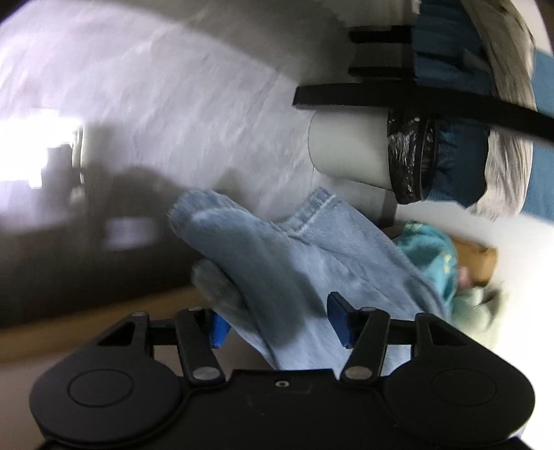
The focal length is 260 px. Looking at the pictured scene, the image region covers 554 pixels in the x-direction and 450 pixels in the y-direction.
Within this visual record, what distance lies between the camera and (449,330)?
0.078 meters

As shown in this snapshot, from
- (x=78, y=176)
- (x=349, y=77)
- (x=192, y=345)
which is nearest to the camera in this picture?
(x=192, y=345)

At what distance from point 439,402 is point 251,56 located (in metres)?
0.514

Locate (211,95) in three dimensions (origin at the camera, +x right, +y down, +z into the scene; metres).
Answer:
(-0.117, -0.230, 0.365)

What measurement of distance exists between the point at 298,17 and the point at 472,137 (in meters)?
0.480

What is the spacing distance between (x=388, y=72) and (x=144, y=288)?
0.763 metres

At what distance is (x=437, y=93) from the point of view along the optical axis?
0.306 m

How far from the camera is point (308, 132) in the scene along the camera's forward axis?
1.842 feet

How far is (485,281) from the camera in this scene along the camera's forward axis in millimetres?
688

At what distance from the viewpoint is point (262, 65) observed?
16.19 inches

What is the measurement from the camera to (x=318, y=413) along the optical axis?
4.7 centimetres

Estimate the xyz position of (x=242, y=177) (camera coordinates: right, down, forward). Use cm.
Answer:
(-7.6, -11.1, 46.6)

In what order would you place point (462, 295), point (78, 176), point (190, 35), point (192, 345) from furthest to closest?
point (462, 295) → point (190, 35) → point (78, 176) → point (192, 345)

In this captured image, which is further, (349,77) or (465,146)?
(349,77)

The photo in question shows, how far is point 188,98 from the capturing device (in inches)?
13.34

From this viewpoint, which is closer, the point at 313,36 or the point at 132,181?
the point at 132,181

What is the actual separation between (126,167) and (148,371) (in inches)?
13.32

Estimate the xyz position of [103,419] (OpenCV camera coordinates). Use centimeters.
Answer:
(-3.9, 4.0, 3.5)

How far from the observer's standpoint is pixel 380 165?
18.64 inches

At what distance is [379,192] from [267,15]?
76.8 centimetres

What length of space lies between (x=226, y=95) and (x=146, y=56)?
15.7cm

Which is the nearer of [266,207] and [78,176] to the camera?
[78,176]

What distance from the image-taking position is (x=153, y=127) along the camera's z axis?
31.6 centimetres
